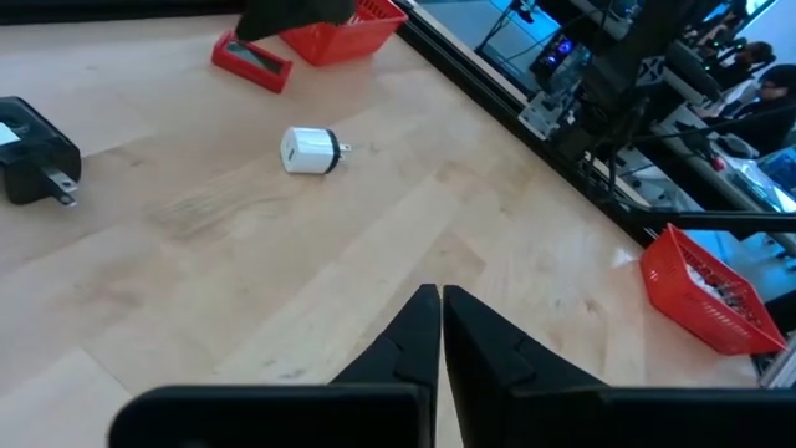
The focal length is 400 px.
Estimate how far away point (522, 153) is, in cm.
54.9
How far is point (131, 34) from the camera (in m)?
0.31
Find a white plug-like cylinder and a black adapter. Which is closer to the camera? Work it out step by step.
White plug-like cylinder: at (311, 148), depth ≈ 29.0 cm
Black adapter: at (30, 148), depth ≈ 18.2 cm
Comparison: 18.2 < 29.0
Closer: black adapter
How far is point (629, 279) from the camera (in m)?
0.48
